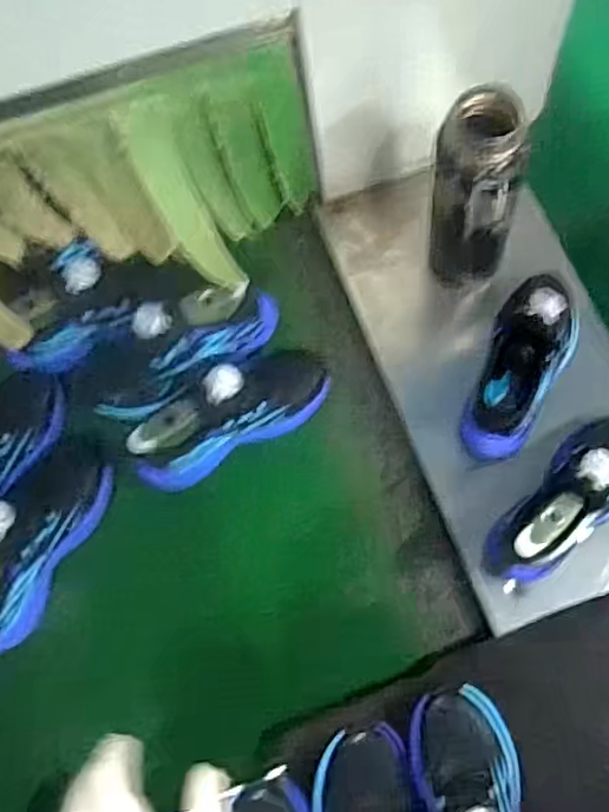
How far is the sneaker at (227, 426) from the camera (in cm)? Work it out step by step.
Edges: (132, 465), (323, 361)
Real span parallel to the image plane ≈ 21.7 cm
Span in the image = √((323 - 132)² + (465 - 361)²) = 217 px
Focal length ≈ 720 px
Depth = focal length · real span / span in the image = 720 · 21.7 / 217 = 72.0 cm
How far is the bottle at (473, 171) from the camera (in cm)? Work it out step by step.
Edges: (487, 83), (471, 281)
Real span parallel to the image plane ≈ 19.3 cm
Span in the image = √((487 - 471)² + (281 - 83)²) = 199 px
Depth = focal length · real span / span in the image = 720 · 19.3 / 199 = 69.8 cm
